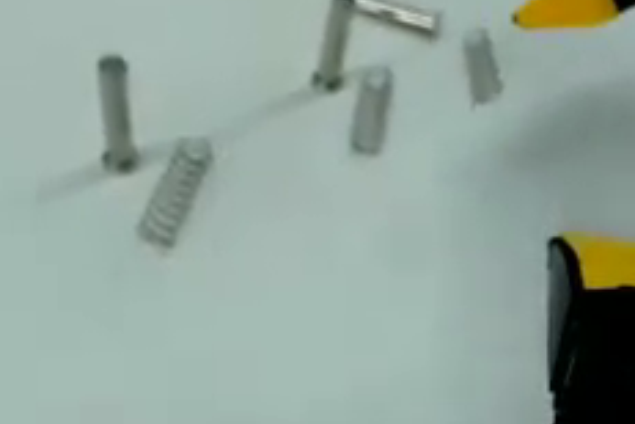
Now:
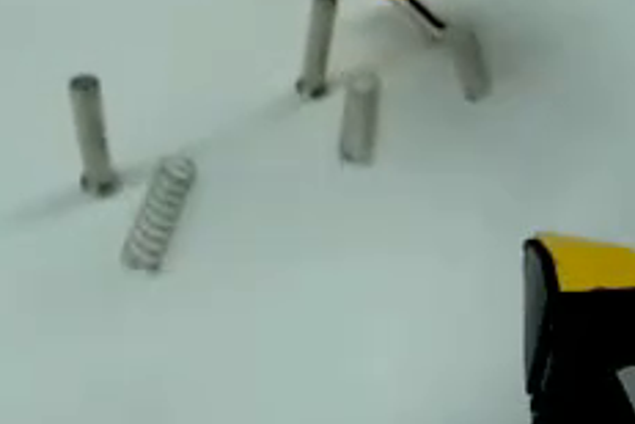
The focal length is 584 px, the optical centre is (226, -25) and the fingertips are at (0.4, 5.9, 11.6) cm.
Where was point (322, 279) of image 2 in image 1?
[329, 263]
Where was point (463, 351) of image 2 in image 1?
[467, 341]
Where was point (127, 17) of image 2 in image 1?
[154, 4]
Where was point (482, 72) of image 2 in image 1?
[494, 76]
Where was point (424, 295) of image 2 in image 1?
[429, 285]
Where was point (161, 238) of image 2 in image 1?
[177, 216]
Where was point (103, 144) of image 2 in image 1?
[126, 124]
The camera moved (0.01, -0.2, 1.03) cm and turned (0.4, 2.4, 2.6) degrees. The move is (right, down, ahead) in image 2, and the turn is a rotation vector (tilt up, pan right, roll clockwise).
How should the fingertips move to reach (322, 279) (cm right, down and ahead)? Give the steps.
In image 1: (329, 263)
Lens distortion: too large to triangulate
Estimated depth: about 20.0 cm
Right of the camera: about 3.7 cm
Down from the camera: about 11.6 cm
From the fingertips = (right, down, depth) - fingertips = (3.7, 11.6, 20.0) - (0.4, 5.9, 11.6) = (3.3, 5.7, 8.4) cm
Between the fingers? no
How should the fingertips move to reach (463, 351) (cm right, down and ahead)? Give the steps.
In image 1: (467, 341)
Lens distortion: too large to triangulate
Estimated depth: about 16.8 cm
Right of the camera: about 8.6 cm
Down from the camera: about 13.7 cm
From the fingertips = (right, down, depth) - fingertips = (8.6, 13.7, 16.8) - (0.4, 5.9, 11.6) = (8.2, 7.8, 5.2) cm
Between the fingers? no
